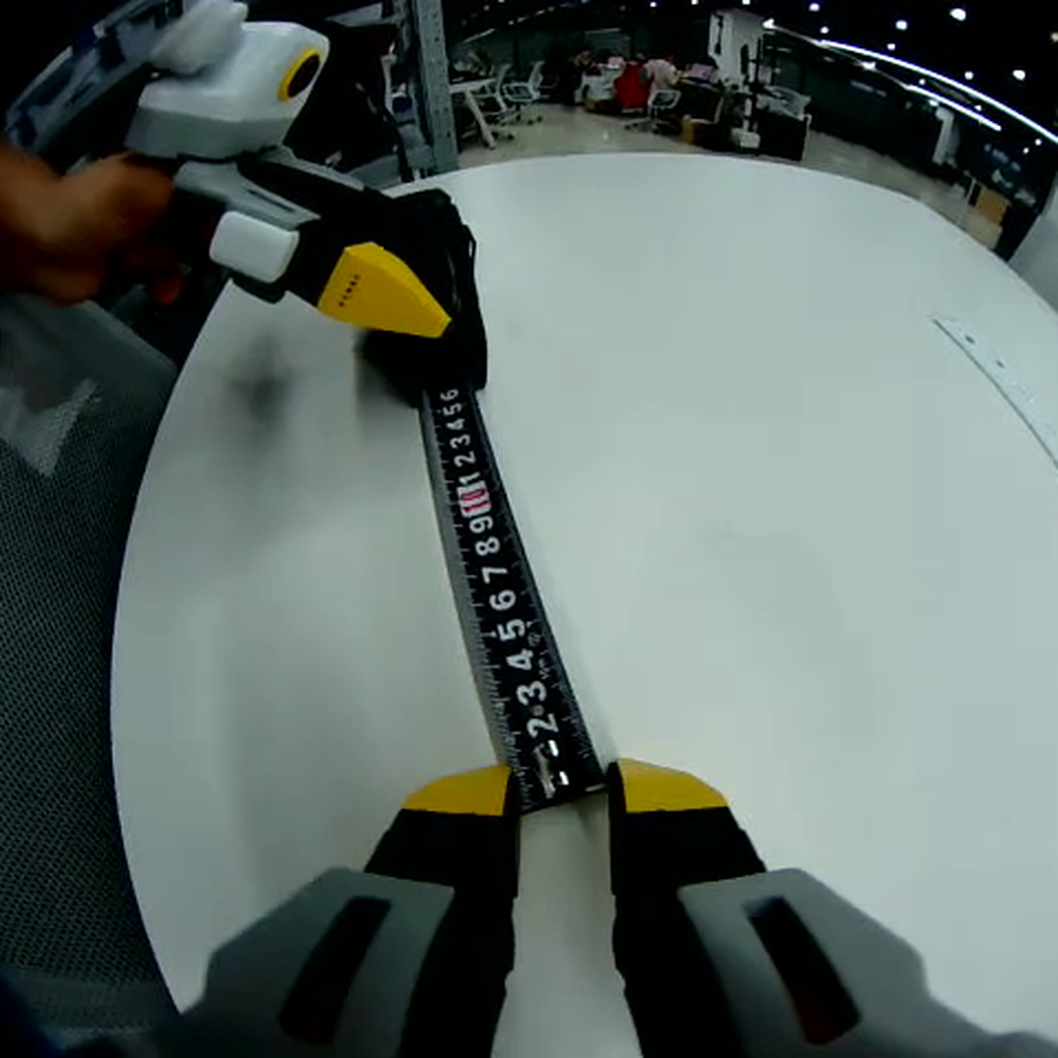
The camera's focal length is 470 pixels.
<question>Planning a pinch grasp: is the tape measure narrower than the 10 mm finger gap? True or false?</question>
<answer>False.</answer>
<question>What's the depth of the tape measure in this frame?</question>
<answer>Around 128 mm.</answer>
